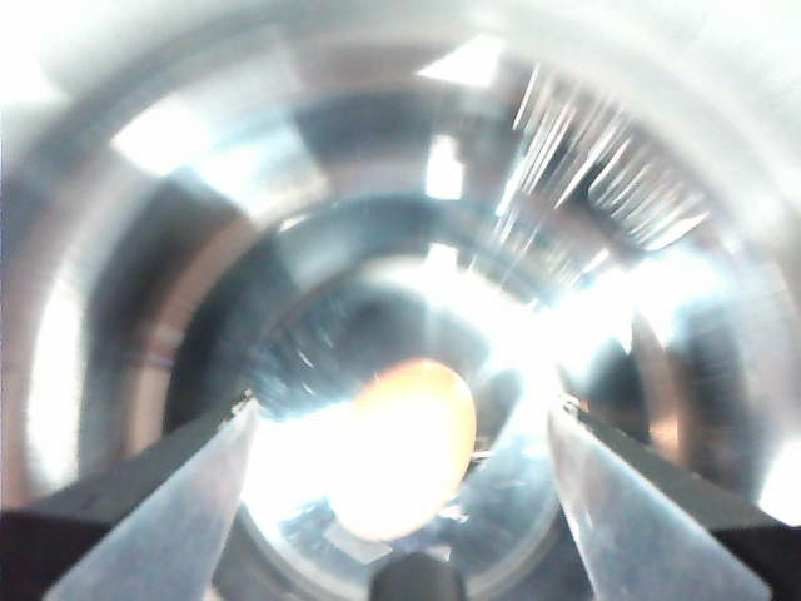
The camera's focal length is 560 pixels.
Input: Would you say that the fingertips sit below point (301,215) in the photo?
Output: yes
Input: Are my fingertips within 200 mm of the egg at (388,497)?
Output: yes
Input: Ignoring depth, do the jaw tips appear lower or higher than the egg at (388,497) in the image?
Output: higher
